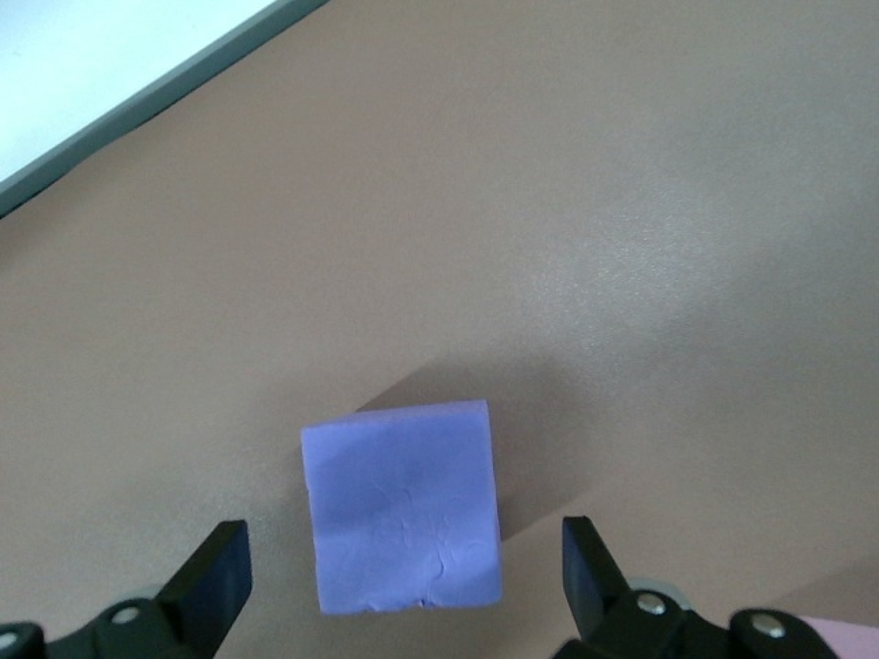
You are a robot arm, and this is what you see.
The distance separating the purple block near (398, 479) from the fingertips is 14 mm.
